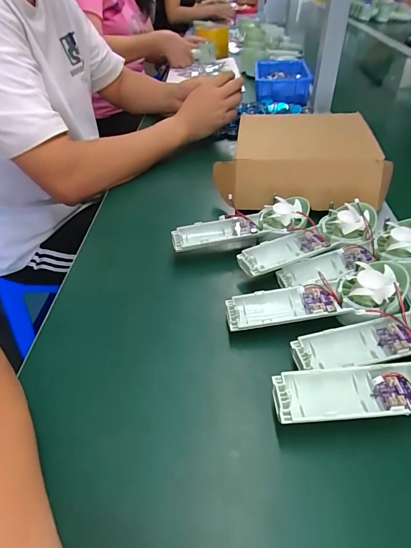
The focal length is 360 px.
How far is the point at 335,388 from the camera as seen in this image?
29.5 centimetres

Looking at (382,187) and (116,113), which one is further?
(116,113)

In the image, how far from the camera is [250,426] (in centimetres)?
29.7

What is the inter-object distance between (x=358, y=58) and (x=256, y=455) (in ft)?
8.05

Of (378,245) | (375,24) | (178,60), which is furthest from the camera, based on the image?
(375,24)

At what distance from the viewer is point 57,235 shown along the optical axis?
727 mm

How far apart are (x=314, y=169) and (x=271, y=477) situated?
392 mm

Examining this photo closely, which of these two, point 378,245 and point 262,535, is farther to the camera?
point 378,245

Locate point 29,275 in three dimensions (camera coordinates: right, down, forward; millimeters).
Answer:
(-379, 4, 777)

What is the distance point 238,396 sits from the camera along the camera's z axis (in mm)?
319

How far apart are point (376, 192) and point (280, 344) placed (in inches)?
11.35

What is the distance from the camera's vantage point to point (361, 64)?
2107mm

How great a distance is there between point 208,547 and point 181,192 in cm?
48.4

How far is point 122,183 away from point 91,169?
0.06 metres

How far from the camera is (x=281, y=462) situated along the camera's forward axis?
276mm

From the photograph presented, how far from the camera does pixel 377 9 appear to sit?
6.068 feet

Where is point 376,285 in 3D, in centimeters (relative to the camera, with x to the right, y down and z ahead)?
(16.5, 1.1, 34.7)

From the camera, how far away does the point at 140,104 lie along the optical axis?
85.9 cm

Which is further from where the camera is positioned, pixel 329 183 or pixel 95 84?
pixel 95 84

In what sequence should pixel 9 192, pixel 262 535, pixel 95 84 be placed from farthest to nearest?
pixel 95 84, pixel 9 192, pixel 262 535

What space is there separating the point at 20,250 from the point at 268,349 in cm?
58.2

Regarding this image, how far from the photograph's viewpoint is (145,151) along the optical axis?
639mm

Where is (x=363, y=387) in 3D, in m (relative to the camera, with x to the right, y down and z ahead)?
(0.129, 0.093, 0.294)
